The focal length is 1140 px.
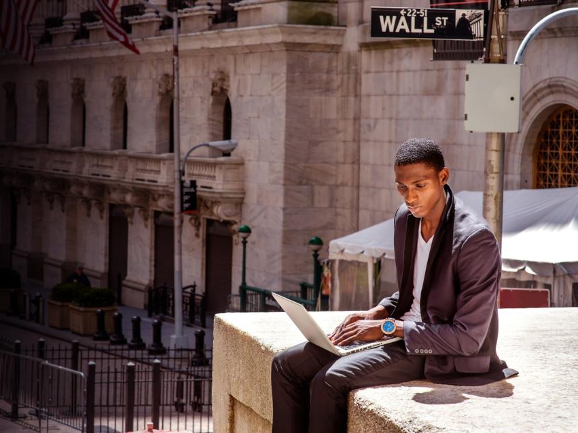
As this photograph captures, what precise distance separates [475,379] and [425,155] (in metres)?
1.10

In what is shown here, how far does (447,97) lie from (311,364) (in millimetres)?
21194

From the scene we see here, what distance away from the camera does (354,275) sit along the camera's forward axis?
2092 cm

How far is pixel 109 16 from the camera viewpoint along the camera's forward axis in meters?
29.9

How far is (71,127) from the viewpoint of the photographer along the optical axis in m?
43.7

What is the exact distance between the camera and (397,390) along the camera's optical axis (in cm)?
539

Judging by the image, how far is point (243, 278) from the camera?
93.8 ft

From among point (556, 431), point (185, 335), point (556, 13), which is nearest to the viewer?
point (556, 431)

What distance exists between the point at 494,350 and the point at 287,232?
2494cm

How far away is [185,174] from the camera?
3344cm

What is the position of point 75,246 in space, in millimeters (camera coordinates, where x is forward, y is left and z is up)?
(43411, 8150, -1151)

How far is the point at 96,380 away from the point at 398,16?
14593mm

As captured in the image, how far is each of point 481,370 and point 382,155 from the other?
77.4ft

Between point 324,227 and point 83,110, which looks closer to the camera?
point 324,227

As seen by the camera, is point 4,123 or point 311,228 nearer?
point 311,228

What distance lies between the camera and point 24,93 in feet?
159

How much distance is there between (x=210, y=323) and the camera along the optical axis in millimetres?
32689

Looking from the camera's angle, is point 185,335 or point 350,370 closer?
point 350,370

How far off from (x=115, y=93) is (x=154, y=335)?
1470 cm

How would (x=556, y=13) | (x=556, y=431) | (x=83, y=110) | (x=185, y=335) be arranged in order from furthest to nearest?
1. (x=83, y=110)
2. (x=185, y=335)
3. (x=556, y=13)
4. (x=556, y=431)

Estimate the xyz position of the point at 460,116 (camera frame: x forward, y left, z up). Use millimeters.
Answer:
(25591, -3860, 2250)

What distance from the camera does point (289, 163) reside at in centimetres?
3042

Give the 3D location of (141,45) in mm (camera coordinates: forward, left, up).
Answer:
(36597, 4733, 5486)
